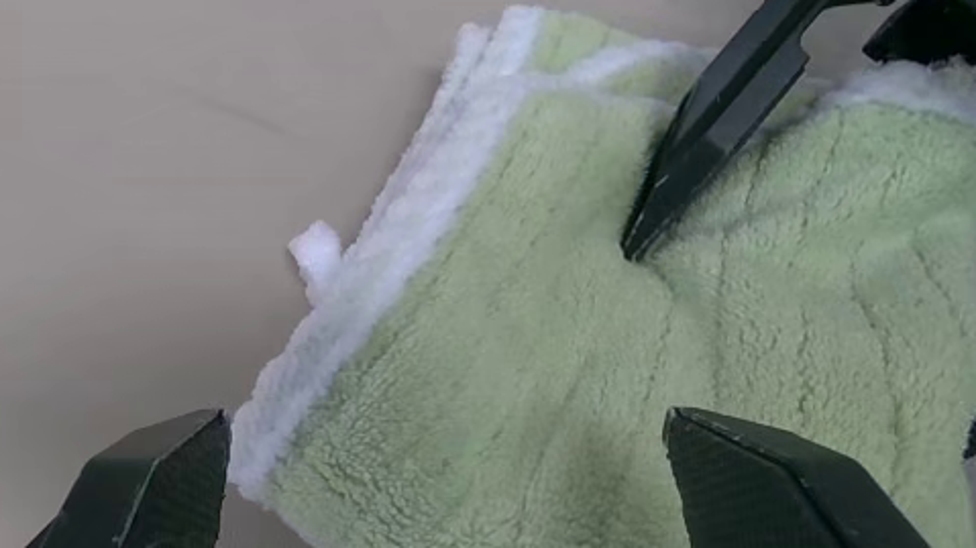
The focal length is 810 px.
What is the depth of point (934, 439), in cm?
13.4
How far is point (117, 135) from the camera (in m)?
0.193
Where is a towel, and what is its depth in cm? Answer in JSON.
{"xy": [636, 430], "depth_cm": 12.9}
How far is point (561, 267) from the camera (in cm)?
15.3
